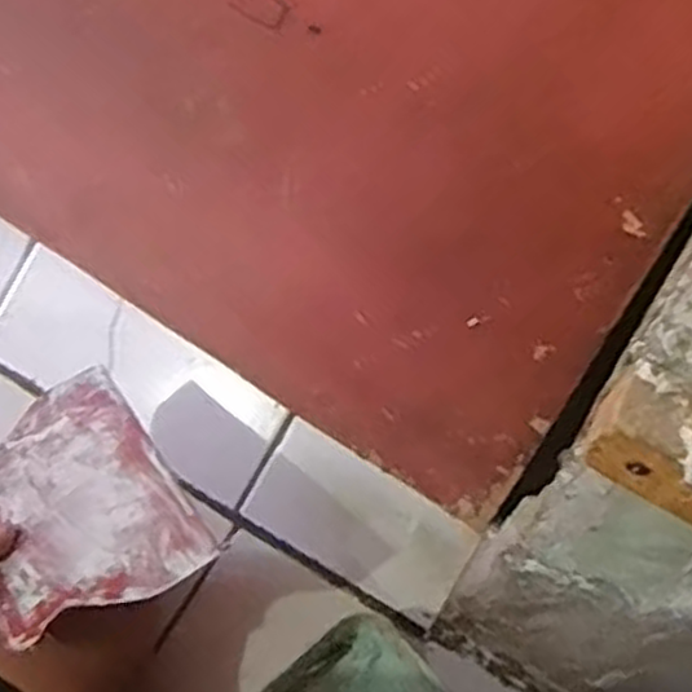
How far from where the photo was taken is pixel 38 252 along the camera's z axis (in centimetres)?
88.1

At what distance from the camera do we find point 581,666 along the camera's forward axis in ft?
2.157

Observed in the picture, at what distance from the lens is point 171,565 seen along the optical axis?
586 millimetres

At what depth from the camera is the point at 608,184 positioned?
0.359 metres

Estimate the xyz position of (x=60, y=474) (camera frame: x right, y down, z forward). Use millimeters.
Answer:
(-206, 92, 657)

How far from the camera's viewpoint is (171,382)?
2.757 feet

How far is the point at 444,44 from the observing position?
362 millimetres

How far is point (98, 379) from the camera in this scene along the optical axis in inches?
28.26

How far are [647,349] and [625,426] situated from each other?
27mm

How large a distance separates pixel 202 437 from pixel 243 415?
43mm

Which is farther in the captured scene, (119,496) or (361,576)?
(361,576)

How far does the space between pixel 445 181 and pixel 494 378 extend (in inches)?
6.07

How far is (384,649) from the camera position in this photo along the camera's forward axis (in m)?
0.711

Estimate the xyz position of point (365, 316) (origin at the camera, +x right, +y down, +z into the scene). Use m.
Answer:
(0.012, -0.018, 0.577)

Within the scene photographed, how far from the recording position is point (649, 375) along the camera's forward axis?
0.303 metres

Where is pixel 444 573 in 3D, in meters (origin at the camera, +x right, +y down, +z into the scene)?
(0.082, 0.190, 0.770)

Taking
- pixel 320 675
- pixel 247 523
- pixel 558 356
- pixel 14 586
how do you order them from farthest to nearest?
1. pixel 247 523
2. pixel 320 675
3. pixel 14 586
4. pixel 558 356

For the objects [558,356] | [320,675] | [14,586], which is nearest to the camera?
[558,356]

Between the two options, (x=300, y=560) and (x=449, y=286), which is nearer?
(x=449, y=286)

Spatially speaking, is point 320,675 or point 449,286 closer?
point 449,286

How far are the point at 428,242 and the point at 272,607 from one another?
0.435 metres

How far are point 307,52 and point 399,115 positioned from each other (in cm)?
4.9

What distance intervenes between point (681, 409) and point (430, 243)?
20.0 cm
